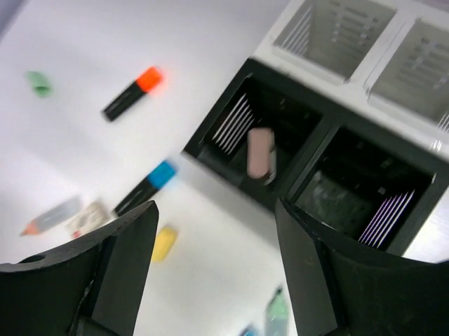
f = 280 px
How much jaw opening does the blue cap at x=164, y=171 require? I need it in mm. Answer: 23 millimetres.
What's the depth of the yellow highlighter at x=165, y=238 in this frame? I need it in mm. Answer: 351 millimetres.
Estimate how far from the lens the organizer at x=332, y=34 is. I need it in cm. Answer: 29 centimetres.
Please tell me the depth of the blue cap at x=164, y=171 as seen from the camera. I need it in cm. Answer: 37 centimetres.
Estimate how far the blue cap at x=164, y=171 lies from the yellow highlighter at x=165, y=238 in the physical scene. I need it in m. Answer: 0.09 metres.
